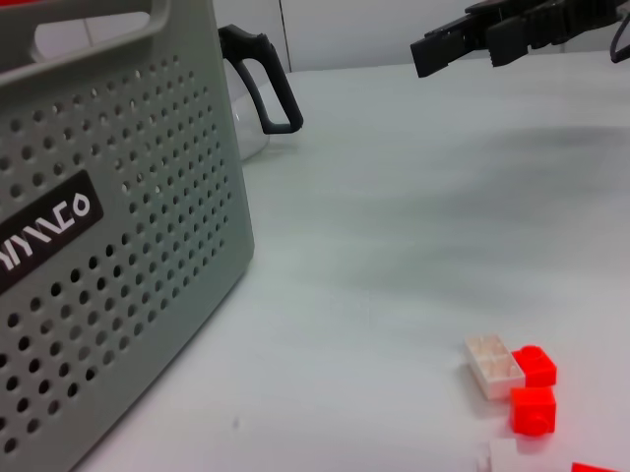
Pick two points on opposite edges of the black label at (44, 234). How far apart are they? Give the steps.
True size ≈ 2.1 cm
Edges: (24, 208), (57, 251)
Apparent size = √((57 - 24)² + (251 - 208)²) = 54 px
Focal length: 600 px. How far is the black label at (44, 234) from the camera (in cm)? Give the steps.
Depth = focal length · true size / apparent size = 600 · 2.1 / 54 = 23.3 cm
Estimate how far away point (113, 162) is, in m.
0.252
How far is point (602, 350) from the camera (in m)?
0.274
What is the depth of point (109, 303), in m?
0.254
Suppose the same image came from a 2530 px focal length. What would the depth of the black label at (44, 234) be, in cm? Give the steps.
Depth = focal length · true size / apparent size = 2530 · 2.1 / 54 = 98.4 cm
